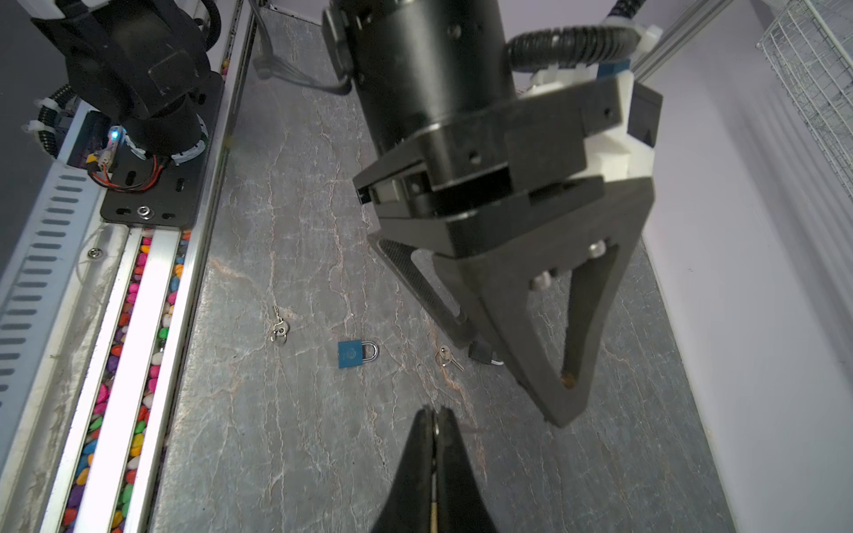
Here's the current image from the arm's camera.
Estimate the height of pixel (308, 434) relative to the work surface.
Roughly 0 mm
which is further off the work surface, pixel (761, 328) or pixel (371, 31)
Pixel (371, 31)
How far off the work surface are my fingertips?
Roughly 249 mm
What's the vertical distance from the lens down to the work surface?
Roughly 349 mm
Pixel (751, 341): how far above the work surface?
Roughly 81 mm
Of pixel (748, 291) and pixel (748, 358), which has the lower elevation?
Pixel (748, 358)
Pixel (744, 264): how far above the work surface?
Roughly 110 mm
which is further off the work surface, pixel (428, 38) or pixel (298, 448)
Pixel (428, 38)
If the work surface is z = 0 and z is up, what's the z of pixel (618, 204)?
Roughly 299 mm
